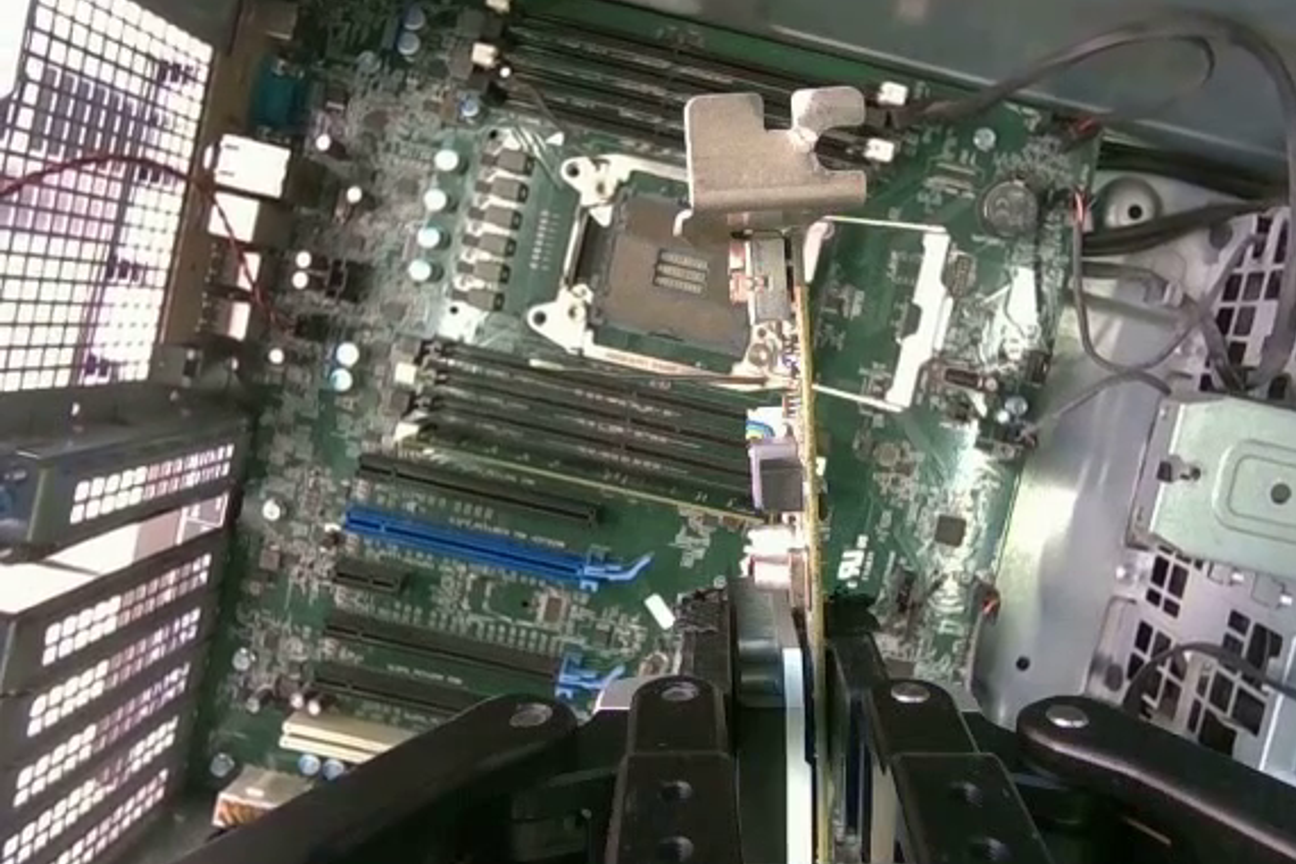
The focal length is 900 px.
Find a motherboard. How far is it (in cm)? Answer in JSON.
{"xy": [542, 430], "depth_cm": 33.1}
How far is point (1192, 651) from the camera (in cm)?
31.3
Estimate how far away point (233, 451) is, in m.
0.320
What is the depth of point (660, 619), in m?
0.339
